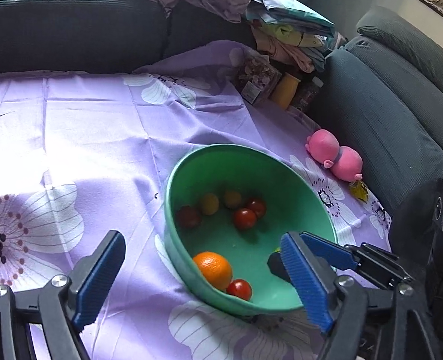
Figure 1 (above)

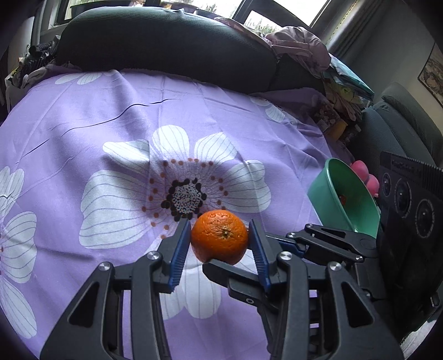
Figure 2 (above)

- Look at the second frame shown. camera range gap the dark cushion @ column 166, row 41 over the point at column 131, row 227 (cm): 19
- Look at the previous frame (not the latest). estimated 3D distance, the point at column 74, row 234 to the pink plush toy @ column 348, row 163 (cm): 59
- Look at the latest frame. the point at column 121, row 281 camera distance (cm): 6
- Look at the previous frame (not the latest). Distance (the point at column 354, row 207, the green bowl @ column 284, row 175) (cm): 34
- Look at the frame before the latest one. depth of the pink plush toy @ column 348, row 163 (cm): 53
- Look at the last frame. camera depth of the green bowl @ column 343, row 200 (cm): 31
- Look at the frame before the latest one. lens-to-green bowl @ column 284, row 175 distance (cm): 30
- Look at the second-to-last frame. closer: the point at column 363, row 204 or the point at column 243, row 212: point at column 243, row 212
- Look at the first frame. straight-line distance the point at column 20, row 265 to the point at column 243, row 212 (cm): 27
